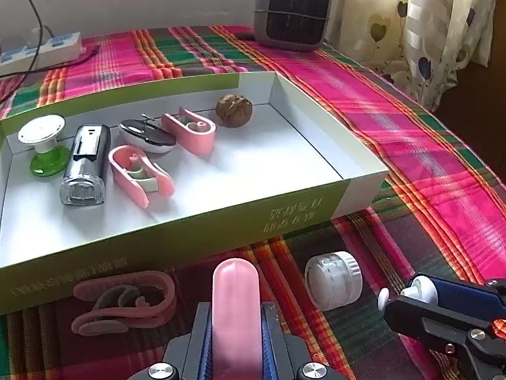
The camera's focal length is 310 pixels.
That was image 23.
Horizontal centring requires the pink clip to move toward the right.
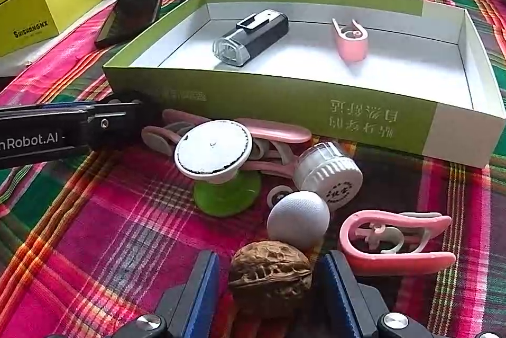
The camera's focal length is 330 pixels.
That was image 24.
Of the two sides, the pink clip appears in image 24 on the right.
